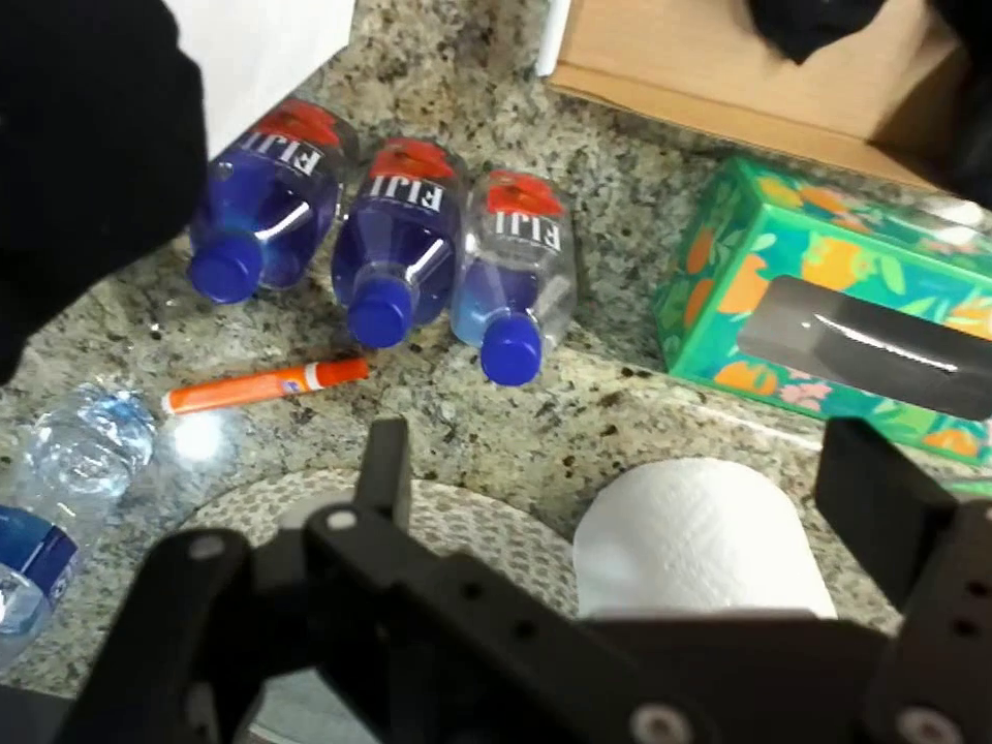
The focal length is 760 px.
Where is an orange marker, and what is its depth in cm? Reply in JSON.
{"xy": [267, 385], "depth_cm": 45.0}
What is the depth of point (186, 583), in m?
0.10
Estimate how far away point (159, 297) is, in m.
0.44
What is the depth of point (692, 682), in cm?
8.5
